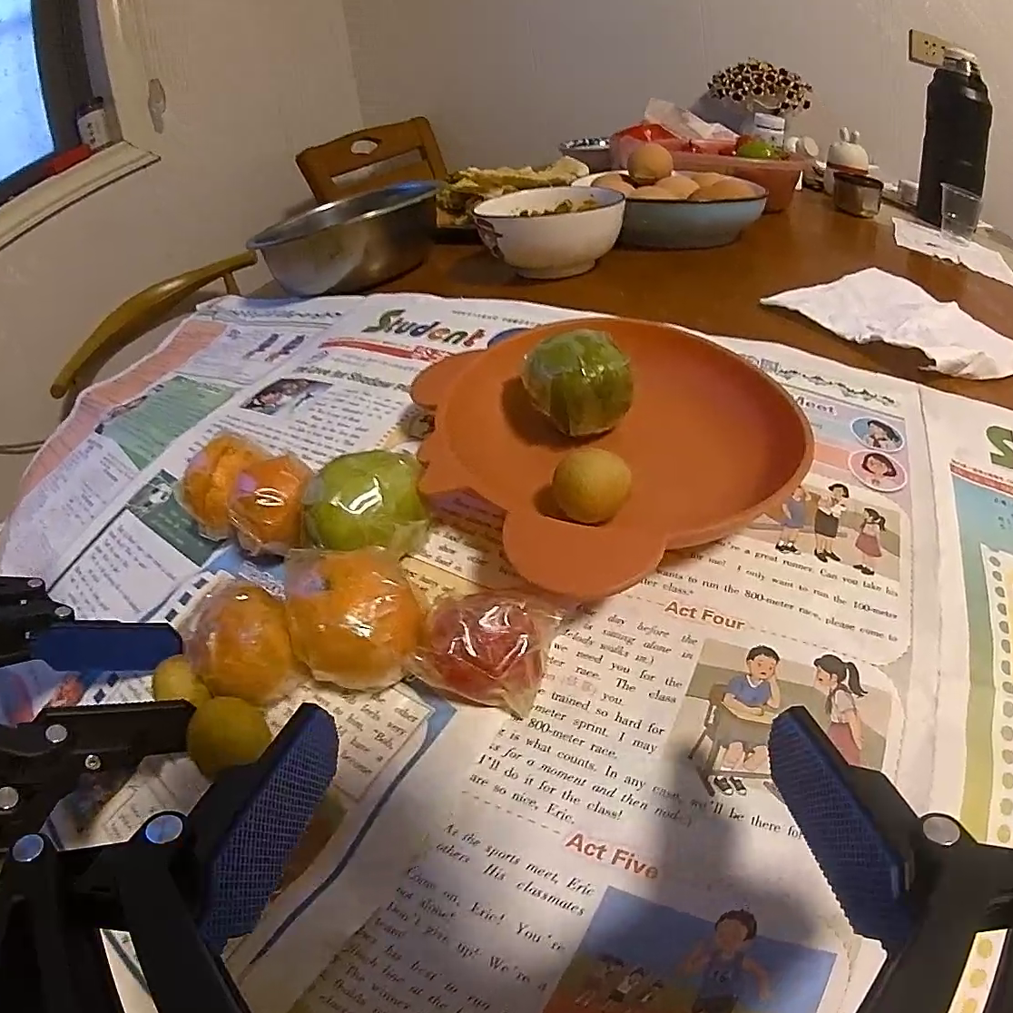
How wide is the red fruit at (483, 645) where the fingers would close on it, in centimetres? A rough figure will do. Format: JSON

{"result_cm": 3}

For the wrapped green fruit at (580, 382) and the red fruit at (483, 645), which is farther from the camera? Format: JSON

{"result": "wrapped green fruit"}

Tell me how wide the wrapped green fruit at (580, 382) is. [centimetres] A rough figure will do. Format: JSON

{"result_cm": 4}

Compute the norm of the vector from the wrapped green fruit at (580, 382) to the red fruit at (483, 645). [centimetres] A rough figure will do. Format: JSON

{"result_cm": 11}

